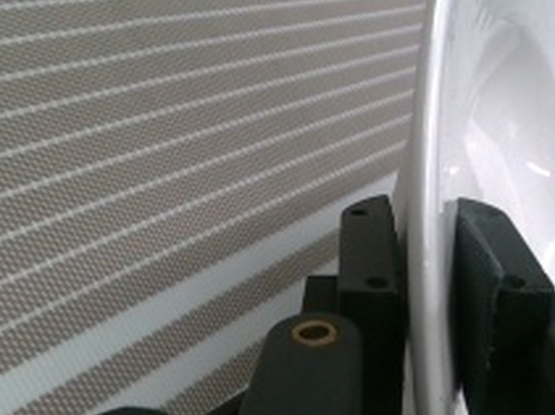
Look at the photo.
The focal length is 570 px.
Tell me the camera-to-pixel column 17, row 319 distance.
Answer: 18.7 cm
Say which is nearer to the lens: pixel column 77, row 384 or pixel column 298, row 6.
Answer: pixel column 77, row 384
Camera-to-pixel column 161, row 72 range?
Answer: 24.9 cm
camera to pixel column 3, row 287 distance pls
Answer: 18.9 cm
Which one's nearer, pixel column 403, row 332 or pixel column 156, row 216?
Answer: pixel column 403, row 332
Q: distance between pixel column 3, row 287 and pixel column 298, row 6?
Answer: 20.2 cm
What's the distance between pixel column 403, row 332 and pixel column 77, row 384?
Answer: 14.0 cm
